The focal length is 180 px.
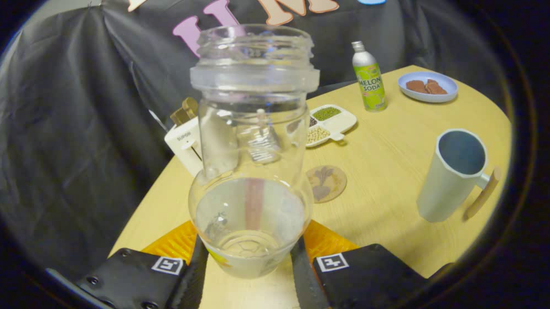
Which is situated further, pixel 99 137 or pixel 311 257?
pixel 99 137

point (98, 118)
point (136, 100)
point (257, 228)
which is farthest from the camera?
point (136, 100)

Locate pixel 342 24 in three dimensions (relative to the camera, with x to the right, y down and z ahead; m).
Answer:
(0.309, -0.603, 0.517)

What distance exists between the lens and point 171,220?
1.060 ft

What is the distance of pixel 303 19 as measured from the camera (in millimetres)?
525

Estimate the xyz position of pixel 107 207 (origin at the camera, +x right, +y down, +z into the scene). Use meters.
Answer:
(-0.642, 0.261, 0.449)

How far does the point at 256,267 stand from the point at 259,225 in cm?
4.9

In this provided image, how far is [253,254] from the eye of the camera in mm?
79

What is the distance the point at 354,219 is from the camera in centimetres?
21.3

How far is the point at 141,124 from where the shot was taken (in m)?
0.67

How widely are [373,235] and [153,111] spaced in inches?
40.14

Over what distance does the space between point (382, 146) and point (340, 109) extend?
0.18 metres

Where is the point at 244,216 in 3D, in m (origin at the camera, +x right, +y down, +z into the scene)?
(-0.013, 0.033, 0.077)

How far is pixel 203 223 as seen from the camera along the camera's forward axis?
0.259 feet

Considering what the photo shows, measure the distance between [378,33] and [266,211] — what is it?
892 mm

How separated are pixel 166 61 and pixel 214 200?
88.8 centimetres

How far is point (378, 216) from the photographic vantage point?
0.656 feet

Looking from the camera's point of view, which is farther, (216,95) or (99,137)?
(99,137)

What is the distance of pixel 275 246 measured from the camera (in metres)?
0.08

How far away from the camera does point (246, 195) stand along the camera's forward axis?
0.248 ft

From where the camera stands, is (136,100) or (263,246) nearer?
(263,246)

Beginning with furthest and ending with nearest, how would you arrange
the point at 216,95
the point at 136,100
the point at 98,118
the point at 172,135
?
the point at 136,100 > the point at 98,118 > the point at 172,135 > the point at 216,95

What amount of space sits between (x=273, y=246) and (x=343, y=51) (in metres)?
0.81
